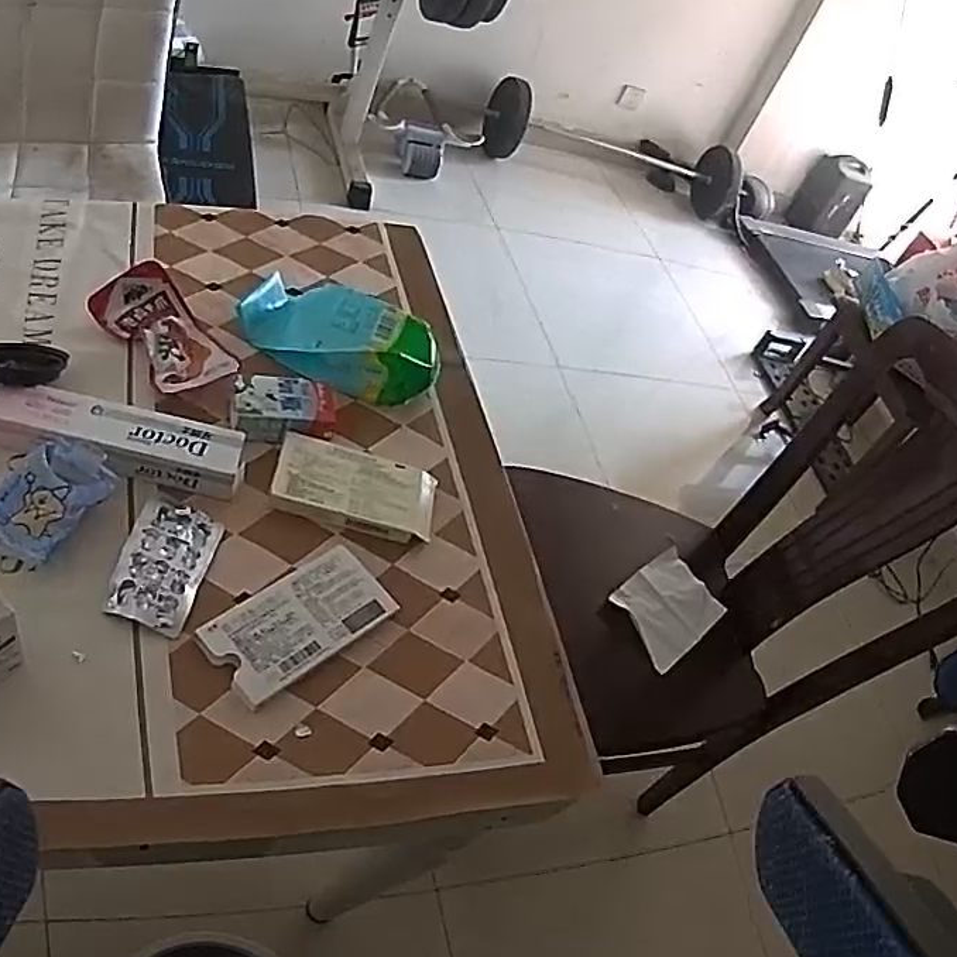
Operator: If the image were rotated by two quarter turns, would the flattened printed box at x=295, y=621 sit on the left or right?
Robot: right
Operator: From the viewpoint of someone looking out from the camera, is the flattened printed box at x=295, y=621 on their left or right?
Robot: left
